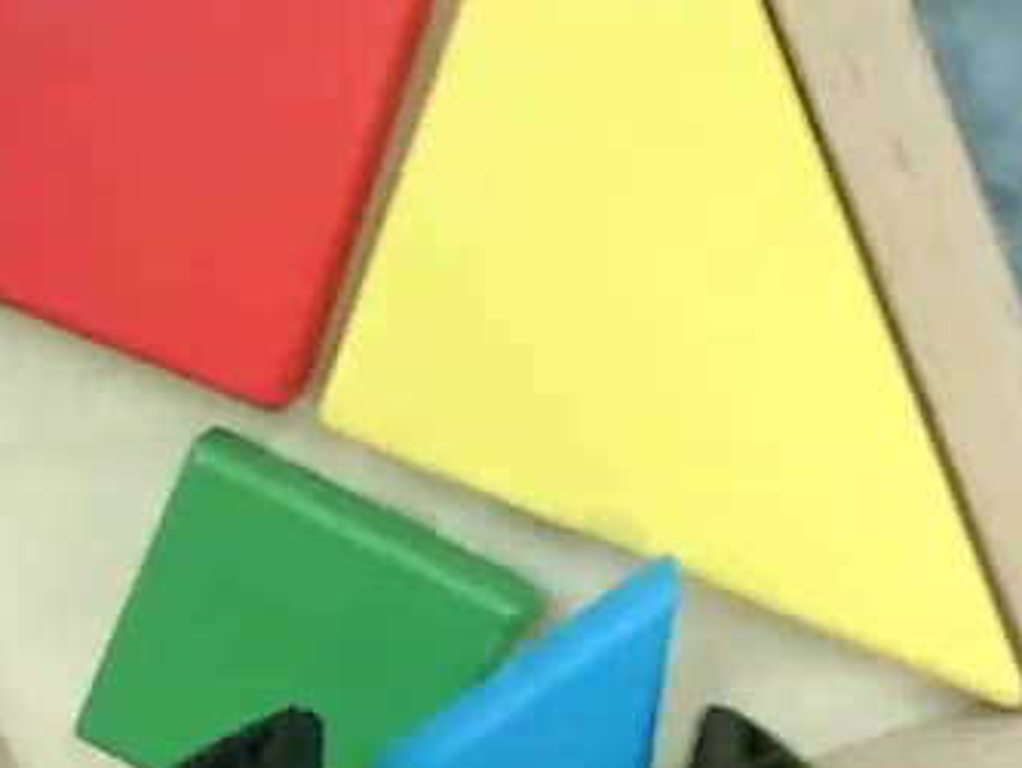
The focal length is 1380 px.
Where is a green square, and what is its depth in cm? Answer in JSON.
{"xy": [277, 646], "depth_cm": 13.2}
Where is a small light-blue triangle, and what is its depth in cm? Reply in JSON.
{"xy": [566, 723], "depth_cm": 11.4}
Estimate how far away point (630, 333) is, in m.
0.12
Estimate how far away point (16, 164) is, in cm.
12.5
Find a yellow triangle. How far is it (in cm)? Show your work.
Position in the image: (664, 278)
Edges: (319, 408), (843, 206)
Size in pixels = sqrt((843 - 319)^2 + (408 - 206)^2) = 562 px
Physical size ≈ 4.8 cm
Depth = focal length * physical size / size in pixels = 1380 * 4.8 / 562 = 11.8 cm
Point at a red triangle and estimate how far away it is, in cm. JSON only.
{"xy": [115, 96], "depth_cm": 12.1}
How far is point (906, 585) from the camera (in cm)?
12.0
